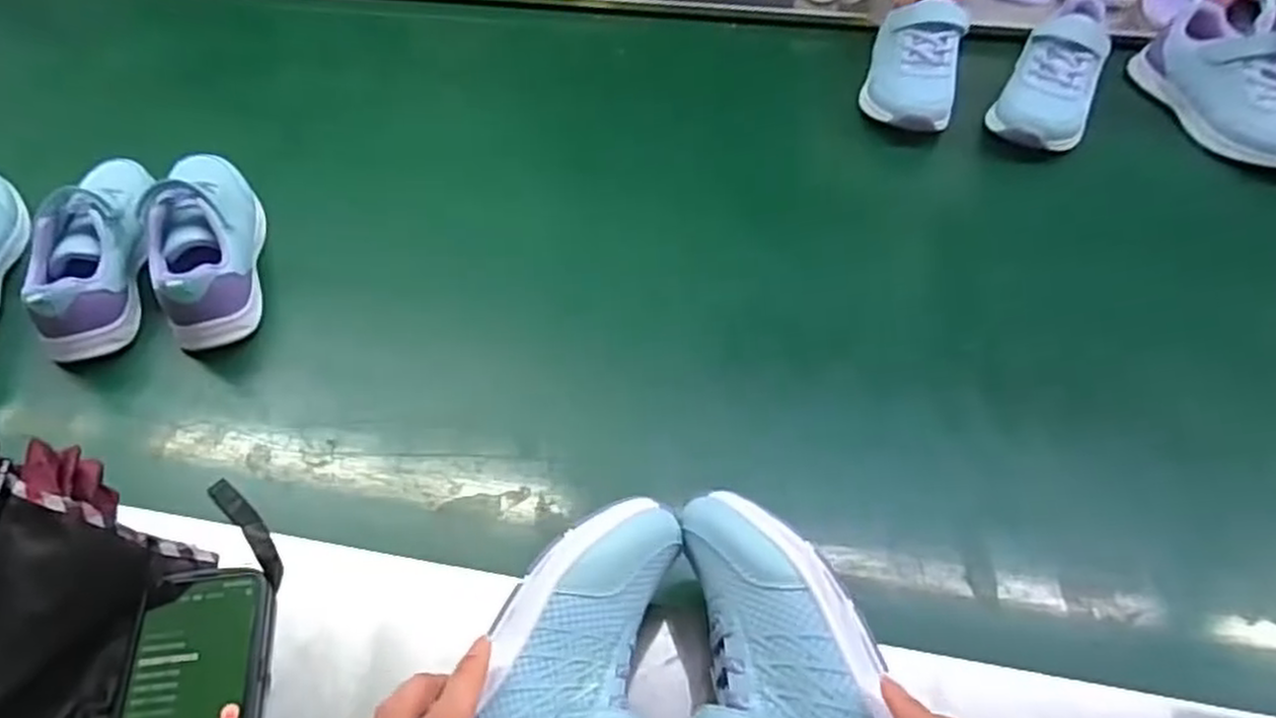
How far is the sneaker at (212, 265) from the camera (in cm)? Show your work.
Edges: (198, 154), (216, 348)
Actual size across the line of sight ≈ 17.5 cm
Size in the image = √((216 - 198)² + (348 - 154)²) = 195 px
Focal length ≈ 740 px
Depth = focal length × actual size / size in the image = 740 × 17.5 / 195 = 66.4 cm
